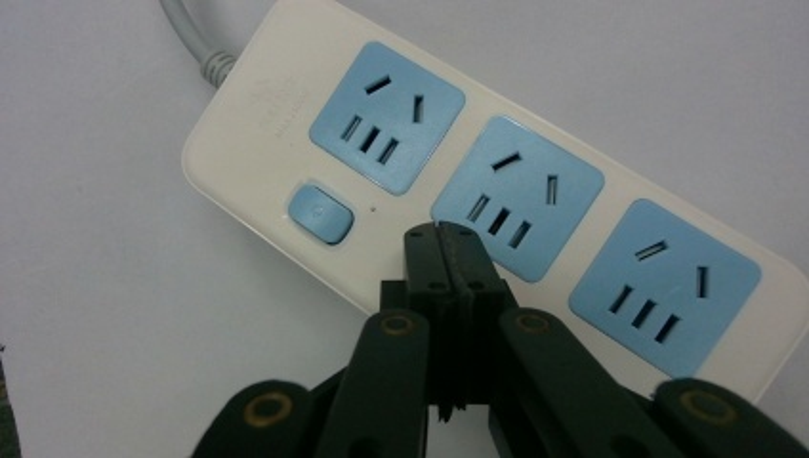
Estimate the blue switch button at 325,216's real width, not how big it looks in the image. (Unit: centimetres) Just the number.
1.1
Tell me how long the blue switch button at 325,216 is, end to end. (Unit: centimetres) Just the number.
1.9
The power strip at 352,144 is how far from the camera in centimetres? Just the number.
11.7
